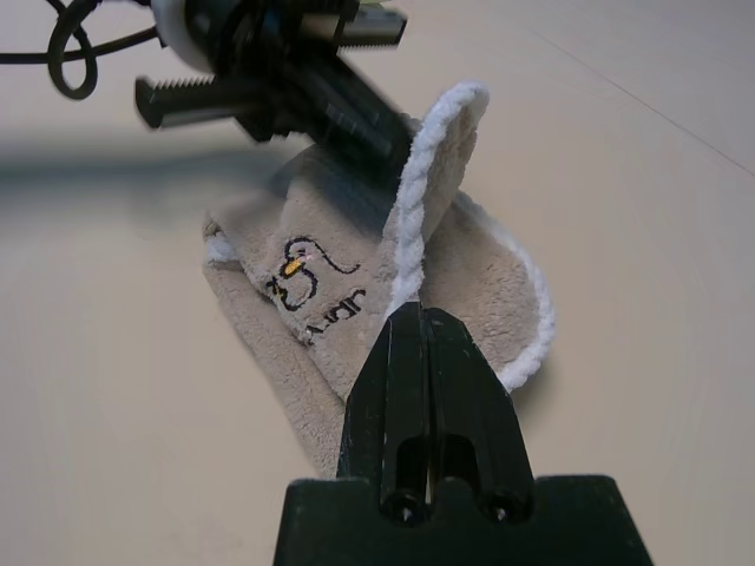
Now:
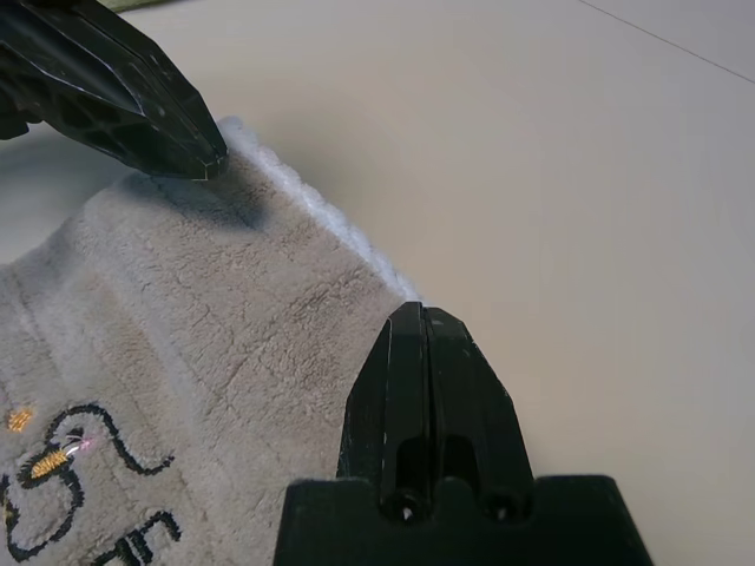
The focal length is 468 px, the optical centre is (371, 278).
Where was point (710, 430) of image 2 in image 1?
[671, 366]
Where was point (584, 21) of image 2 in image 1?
[614, 101]
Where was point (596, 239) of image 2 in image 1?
[609, 247]
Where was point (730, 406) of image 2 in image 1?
[685, 355]
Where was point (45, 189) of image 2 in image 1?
[237, 152]
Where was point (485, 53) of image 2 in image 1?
[539, 112]
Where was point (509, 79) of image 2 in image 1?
[555, 133]
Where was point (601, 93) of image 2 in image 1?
[621, 154]
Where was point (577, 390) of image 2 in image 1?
[588, 330]
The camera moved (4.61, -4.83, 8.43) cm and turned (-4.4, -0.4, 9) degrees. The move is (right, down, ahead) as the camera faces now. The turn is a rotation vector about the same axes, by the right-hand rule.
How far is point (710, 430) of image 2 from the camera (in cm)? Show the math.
In image 1: (671, 366)
Lens distortion: small
Corrected for the turn = (671, 366) rotated by (4.4, 0.4, -9) degrees = (681, 282)
Disparity in y = 282 - 430 = -148 px
Pixels from centre = 282 - 278 = 4 px
Depth = (focal length · move down - pixels from centre · move ahead) / disparity = (468 · (-4.83) - 4 · 8.43) / (-148) = (-2260.44 - 33.72) / (-148) = -2294.16 / (-148) = 15.5 cm
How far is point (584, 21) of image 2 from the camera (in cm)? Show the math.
In image 1: (614, 101)
Lens distortion: small
Corrected for the turn = (614, 101) rotated by (4.4, 0.4, -9) degrees = (592, 20)
Disparity in x = 592 - 584 = 8 px, too small to triangulate
Depth by eye ≈ 34.0 cm
